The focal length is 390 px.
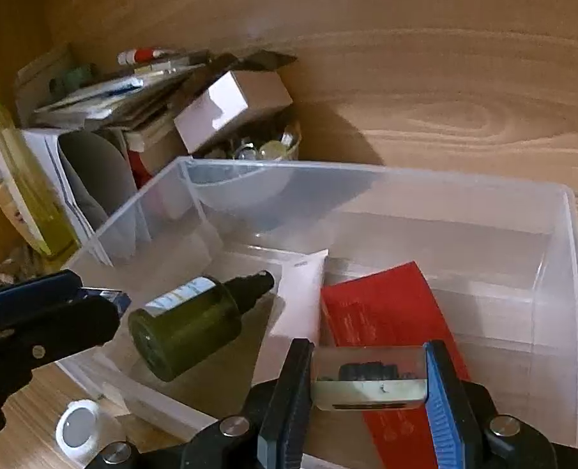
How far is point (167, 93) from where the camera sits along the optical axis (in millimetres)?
303

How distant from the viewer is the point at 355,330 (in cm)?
19.1

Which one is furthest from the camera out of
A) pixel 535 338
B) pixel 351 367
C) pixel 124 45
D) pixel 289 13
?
pixel 124 45

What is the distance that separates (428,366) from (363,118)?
0.26 m

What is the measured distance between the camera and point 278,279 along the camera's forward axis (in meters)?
0.27

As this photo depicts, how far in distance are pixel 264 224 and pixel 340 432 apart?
15.4 centimetres

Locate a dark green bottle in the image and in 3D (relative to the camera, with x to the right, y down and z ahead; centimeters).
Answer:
[187, 323], at (-5.5, 4.6, 19.9)

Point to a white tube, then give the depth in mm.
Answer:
(299, 301), 230 mm

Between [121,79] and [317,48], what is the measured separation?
16.3cm

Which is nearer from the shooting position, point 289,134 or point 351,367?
point 351,367

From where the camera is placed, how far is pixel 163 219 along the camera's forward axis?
0.27 m

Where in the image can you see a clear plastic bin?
(557, 291)

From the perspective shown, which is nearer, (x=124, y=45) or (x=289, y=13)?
(x=289, y=13)

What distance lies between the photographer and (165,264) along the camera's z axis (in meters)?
0.27

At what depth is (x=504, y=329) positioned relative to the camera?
0.628ft

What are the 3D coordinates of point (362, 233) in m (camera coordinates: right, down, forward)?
(0.046, 0.000, 0.244)

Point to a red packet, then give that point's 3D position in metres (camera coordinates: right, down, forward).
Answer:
[379,311], at (0.045, 0.039, 0.194)

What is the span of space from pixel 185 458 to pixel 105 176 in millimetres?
290

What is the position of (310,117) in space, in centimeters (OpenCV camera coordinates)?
(1.6, -10.5, 34.2)

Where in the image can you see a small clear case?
(369, 384)

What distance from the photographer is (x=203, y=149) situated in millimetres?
318

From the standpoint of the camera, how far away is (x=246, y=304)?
0.759ft
